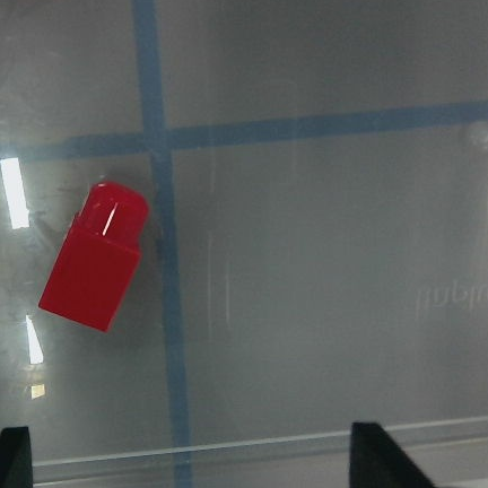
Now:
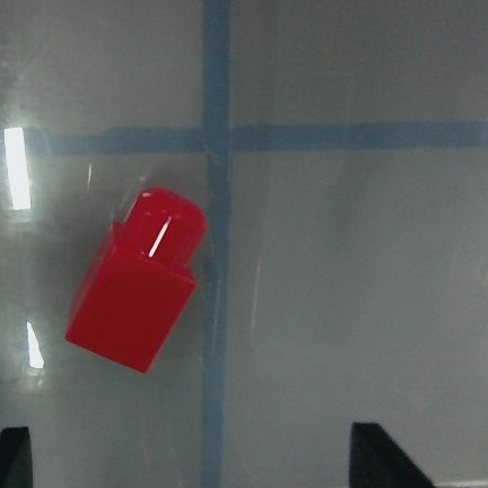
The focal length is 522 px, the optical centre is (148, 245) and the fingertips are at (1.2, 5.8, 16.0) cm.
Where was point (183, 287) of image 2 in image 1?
[130, 258]
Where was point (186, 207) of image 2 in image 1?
[130, 194]
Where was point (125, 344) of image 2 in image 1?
[88, 306]
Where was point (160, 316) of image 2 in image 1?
[115, 282]
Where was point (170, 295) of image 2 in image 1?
[120, 265]
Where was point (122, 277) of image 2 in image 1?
[82, 252]
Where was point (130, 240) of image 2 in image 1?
[86, 224]
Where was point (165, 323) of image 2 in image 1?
[119, 288]
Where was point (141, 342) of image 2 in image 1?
[101, 306]
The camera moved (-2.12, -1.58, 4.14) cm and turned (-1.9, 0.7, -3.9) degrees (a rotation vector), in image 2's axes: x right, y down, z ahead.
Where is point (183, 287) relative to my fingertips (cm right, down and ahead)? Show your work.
In image 1: (130, 258)
Lens distortion: small
With the camera's turn undone = (130, 258) rotated by (1.9, -0.7, 3.9) degrees = (123, 239)
Shift in x = 123 - 183 = -60 px
Pixels from centre = 123 - 148 = -25 px
Depth = (focal length · move right - pixels from centre · move ahead) / shift = (522 · (-2.12) - (-25) · 4.14) / (-60) = (-1106.64 - (-103.5)) / (-60) = -1003.14 / (-60) = 16.7 cm
Right of the camera = (x - centre x) · depth / focal length = (183 - 148) · 16.7 / 522 = 1.1 cm
Down from the camera = (y - centre y) · depth / focal length = (287 - 245) · 16.7 / 522 = 1.3 cm
Offset = (right, down, depth) - fingertips = (1.1, 1.3, 16.7) - (1.2, 5.8, 16.0) = (-0.1, -4.5, 0.7) cm
Between the fingers? no
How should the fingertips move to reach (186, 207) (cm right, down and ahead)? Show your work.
In image 1: (130, 194)
Lens distortion: small
With the camera's turn undone = (130, 194) rotated by (1.9, -0.7, 3.9) degrees = (128, 175)
Shift in x = 128 - 186 = -58 px
Pixels from centre = 128 - 148 = -20 px
Depth = (focal length · move right - pixels from centre · move ahead) / shift = (522 · (-2.12) - (-20) · 4.14) / (-58) = (-1106.64 - (-82.8)) / (-58) = -1023.84 / (-58) = 17.7 cm
Right of the camera = (x - centre x) · depth / focal length = (186 - 148) · 17.7 / 522 = 1.3 cm
Down from the camera = (y - centre y) · depth / focal length = (207 - 245) · 17.7 / 522 = -1.3 cm
Offset = (right, down, depth) - fingertips = (1.3, -1.3, 17.7) - (1.2, 5.8, 16.0) = (0.1, -7.1, 1.7) cm
Between the fingers? no
